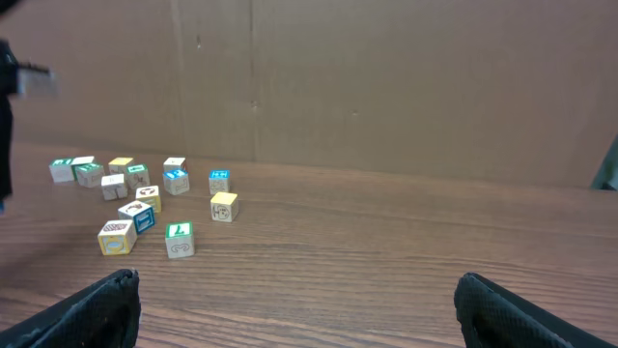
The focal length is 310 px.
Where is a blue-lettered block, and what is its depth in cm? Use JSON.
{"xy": [136, 212], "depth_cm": 40.7}
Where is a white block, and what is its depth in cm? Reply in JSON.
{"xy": [179, 233], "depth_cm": 36.9}
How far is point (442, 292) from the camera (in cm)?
34.4
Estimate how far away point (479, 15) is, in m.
0.496
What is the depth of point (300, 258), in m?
0.385
